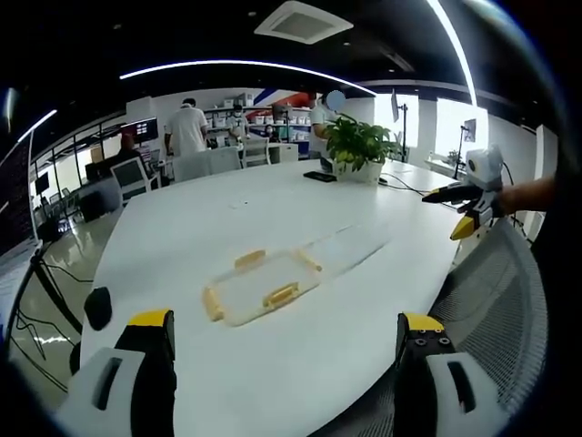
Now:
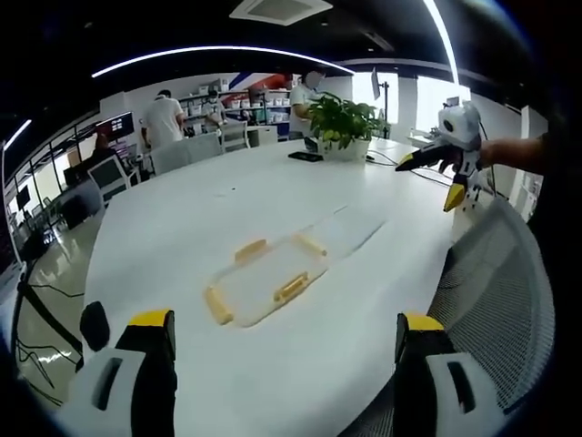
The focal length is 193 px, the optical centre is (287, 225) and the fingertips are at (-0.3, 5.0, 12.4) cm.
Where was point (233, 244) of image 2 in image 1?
[235, 252]
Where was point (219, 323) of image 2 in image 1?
[211, 320]
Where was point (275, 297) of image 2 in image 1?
[265, 302]
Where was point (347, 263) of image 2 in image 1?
[341, 279]
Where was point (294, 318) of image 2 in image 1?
[284, 323]
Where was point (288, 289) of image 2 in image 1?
[277, 297]
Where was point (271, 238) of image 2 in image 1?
[271, 250]
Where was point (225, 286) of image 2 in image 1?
[222, 290]
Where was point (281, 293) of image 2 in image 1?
[270, 299]
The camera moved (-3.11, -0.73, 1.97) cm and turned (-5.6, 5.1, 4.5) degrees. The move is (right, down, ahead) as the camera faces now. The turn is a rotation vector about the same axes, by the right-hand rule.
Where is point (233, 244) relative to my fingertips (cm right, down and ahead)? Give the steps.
In image 1: (235, 252)
Lens distortion: too large to triangulate
Depth ≈ 36.2 cm
Right of the camera ≈ -10.6 cm
Down from the camera ≈ 3.7 cm
From the fingertips = (right, down, depth) - fingertips = (-10.6, 3.7, 36.2) - (-0.3, 5.0, 12.4) = (-10.3, -1.3, 23.8) cm
Is that point where the fingertips would close? no
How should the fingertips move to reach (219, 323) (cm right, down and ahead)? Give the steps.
In image 1: (211, 320)
Lens distortion: too large to triangulate
Depth ≈ 22.1 cm
Right of the camera ≈ -9.1 cm
Down from the camera ≈ 13.1 cm
From the fingertips = (right, down, depth) - fingertips = (-9.1, 13.1, 22.1) - (-0.3, 5.0, 12.4) = (-8.8, 8.1, 9.7) cm
Is that point where the fingertips would close? no
